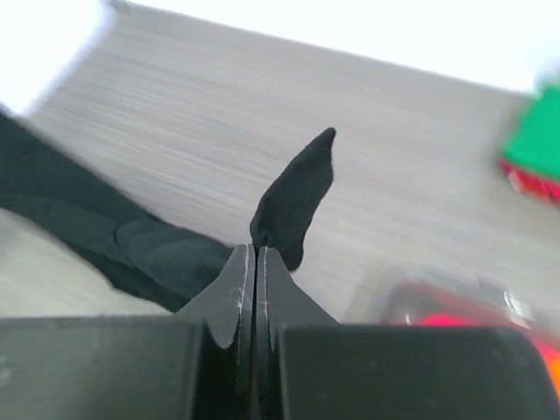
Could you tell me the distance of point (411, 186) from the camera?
2.105 feet

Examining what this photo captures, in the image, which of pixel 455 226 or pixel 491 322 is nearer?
pixel 491 322

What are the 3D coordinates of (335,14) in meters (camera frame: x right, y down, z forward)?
(0.102, -0.356, 0.775)

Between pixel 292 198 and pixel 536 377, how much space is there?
0.135m

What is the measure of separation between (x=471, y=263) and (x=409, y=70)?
1.178ft

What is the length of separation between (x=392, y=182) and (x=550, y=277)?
0.776 ft

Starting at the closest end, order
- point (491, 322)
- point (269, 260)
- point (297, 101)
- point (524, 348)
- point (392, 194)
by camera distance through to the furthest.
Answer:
point (524, 348)
point (269, 260)
point (491, 322)
point (392, 194)
point (297, 101)

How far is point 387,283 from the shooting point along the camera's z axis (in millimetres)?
576

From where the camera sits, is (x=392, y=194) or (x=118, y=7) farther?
(x=118, y=7)

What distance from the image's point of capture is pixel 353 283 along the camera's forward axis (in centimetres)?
58.1

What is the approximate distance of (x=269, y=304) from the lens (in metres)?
0.089

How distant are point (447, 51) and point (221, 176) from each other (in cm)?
44.3

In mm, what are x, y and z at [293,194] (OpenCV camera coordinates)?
(5, -6, 166)

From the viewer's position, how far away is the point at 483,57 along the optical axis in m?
0.720

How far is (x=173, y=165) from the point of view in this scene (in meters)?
0.706

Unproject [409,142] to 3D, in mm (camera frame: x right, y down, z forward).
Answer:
(203, -106, 678)

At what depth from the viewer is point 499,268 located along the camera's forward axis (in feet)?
1.871

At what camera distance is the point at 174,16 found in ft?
2.940

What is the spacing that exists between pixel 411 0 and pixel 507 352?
772 millimetres

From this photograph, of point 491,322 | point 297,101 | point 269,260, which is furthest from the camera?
point 297,101

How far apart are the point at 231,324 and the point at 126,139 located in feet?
2.402

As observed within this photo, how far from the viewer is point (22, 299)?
0.621 m

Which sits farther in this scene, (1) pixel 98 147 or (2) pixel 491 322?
(1) pixel 98 147
